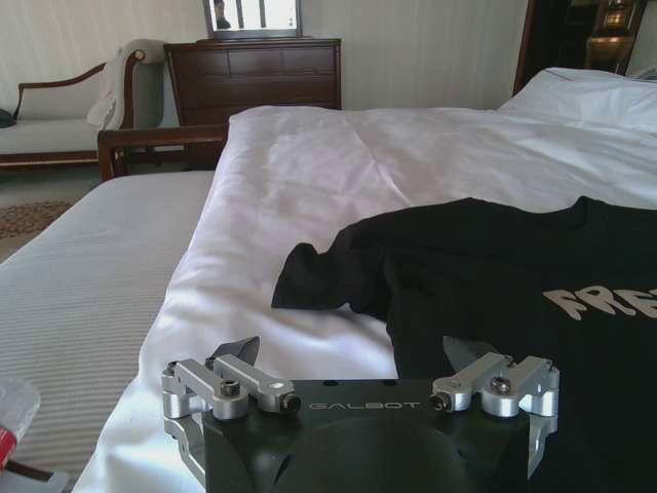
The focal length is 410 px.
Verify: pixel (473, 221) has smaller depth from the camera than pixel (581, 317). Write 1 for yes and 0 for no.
0
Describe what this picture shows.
A gripper is in front of a bed with white covers and a black piece of clothing laid out on it, with wooden furniture in the background.
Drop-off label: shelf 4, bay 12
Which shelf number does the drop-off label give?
The label gives shelf 4.
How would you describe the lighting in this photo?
Soft and fairly dim
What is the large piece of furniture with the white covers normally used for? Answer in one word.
Sleeping
